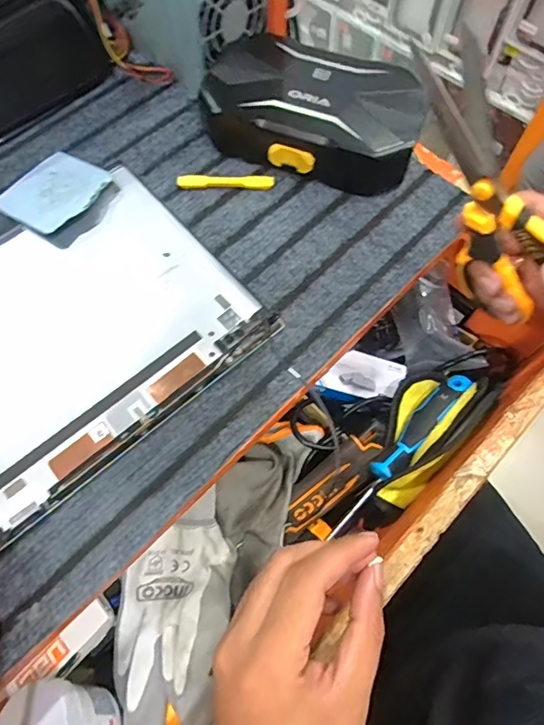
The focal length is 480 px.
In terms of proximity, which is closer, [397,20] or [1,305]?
[1,305]

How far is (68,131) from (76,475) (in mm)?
312

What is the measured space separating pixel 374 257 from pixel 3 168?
0.331 meters

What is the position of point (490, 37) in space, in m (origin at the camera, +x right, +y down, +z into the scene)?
(0.348, -0.517, 0.769)

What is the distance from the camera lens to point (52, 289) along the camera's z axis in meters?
0.385

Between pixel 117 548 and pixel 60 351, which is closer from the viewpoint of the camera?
pixel 117 548

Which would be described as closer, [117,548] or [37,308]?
[117,548]

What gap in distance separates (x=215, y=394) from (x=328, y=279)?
128 mm

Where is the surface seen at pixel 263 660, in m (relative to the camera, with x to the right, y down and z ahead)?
(-0.003, 0.122, 0.198)

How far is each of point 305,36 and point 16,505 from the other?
42.89 inches

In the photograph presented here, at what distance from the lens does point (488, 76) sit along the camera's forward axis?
0.820m

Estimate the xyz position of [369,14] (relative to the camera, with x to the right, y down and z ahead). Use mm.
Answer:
(181, -644, 894)

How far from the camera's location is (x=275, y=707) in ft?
0.637

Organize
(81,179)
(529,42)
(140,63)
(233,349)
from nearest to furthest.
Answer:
(233,349)
(81,179)
(140,63)
(529,42)

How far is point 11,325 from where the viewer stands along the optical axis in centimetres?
37.6

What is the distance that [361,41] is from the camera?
937 millimetres

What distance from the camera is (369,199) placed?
41.3 centimetres

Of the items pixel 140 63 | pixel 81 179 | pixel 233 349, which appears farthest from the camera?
pixel 140 63

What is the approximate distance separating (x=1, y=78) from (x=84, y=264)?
168 mm

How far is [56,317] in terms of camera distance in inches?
14.92

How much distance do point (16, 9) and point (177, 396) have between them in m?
0.333

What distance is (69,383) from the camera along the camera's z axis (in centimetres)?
35.9

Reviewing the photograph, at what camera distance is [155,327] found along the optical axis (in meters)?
0.369
